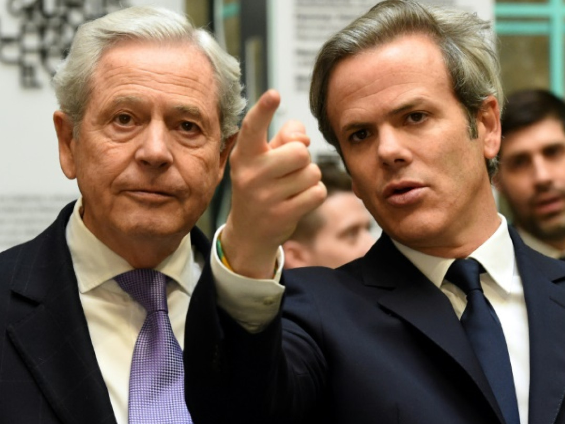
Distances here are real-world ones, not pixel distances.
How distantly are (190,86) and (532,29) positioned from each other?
12.8 feet

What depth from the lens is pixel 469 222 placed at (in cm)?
254

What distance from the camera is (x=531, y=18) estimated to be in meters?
7.21

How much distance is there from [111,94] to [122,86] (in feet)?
0.10

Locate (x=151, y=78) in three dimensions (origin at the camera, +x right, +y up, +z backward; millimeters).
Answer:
(-310, 315, -2617)

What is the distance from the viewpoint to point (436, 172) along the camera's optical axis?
2.46 m

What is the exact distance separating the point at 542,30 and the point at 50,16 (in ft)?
9.09

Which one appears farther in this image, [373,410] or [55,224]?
[55,224]

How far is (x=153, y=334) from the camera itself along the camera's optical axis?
258cm

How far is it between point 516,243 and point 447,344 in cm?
43

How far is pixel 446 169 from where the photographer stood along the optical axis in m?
2.48

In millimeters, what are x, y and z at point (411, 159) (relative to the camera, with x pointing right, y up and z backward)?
(283, 116, -2436)

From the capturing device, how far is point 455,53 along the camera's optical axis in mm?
2581

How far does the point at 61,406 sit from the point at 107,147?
0.62 meters

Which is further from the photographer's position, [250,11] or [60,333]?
[250,11]

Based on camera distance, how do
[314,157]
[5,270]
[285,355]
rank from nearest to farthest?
[285,355] < [5,270] < [314,157]

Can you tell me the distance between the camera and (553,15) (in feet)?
18.9

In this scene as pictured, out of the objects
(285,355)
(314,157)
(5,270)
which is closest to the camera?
(285,355)

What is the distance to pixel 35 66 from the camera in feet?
16.8

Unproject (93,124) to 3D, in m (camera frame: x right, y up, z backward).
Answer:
(-0.45, 0.21, -2.66)

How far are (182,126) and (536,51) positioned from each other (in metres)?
4.68

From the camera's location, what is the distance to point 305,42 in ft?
15.8
